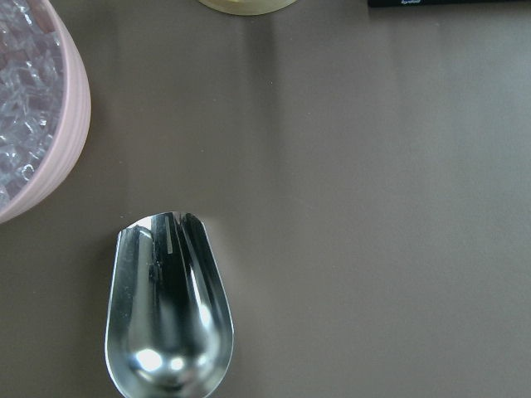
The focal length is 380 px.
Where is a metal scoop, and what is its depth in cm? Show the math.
Pixel: (170, 333)
Opposite edges: (109, 305), (227, 305)
Span in the image = 227 − 109 = 118 px
True span ≈ 9.2 cm
Depth = focal length × true span / span in the image = 380 × 9.2 / 118 = 29.6 cm
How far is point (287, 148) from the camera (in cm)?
32.6
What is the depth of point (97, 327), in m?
0.33
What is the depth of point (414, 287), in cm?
31.9
